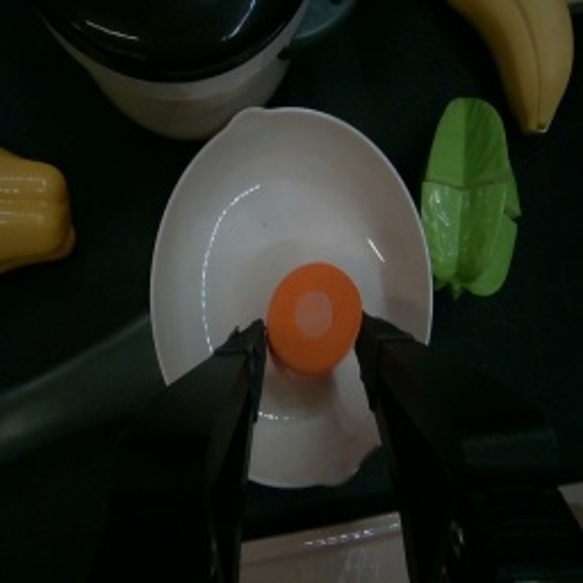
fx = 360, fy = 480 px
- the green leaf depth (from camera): 13.8cm.
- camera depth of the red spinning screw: Not found.
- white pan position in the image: (251, 183)
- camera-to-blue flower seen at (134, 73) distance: No blue flower in this image.
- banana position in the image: (529, 58)
